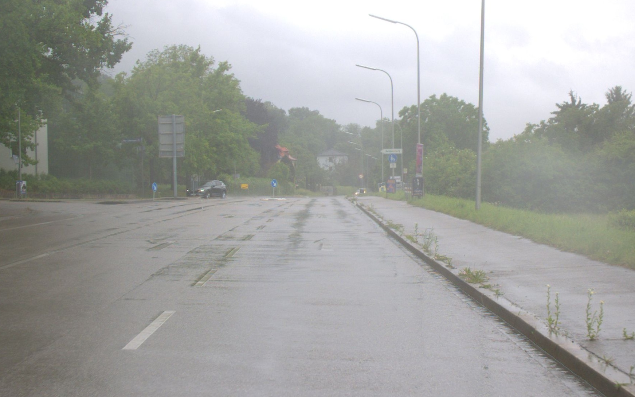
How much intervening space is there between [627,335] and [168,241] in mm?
17280

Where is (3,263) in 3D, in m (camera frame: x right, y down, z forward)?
(-5.05, 1.04, 20.17)

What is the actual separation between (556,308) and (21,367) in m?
5.71

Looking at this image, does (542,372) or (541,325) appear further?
(541,325)

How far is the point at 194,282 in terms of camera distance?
17078 millimetres

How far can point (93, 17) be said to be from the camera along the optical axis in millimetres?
47985

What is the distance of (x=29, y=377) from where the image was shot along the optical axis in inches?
359

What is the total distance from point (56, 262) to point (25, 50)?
22779mm

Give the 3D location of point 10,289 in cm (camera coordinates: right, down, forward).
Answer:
(-389, 114, 1586)

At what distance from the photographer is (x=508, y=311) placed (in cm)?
1337

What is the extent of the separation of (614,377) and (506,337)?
2.90 m

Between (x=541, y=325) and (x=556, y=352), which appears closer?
(x=556, y=352)

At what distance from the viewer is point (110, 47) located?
5583cm

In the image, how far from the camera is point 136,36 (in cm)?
5921

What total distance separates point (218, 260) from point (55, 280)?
4416mm

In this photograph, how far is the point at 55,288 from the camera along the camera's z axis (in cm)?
1620

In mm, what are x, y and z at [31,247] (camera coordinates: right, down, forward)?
(-5543, 938, 24265)

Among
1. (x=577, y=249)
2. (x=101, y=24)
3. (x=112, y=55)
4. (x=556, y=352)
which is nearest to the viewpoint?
(x=556, y=352)

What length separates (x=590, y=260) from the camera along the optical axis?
1865 cm

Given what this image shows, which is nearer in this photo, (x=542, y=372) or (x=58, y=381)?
(x=58, y=381)

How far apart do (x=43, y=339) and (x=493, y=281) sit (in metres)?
6.79

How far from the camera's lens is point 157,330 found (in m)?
11.9

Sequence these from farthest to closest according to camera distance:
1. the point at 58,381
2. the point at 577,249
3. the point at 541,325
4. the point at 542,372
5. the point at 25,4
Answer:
1. the point at 25,4
2. the point at 577,249
3. the point at 541,325
4. the point at 542,372
5. the point at 58,381
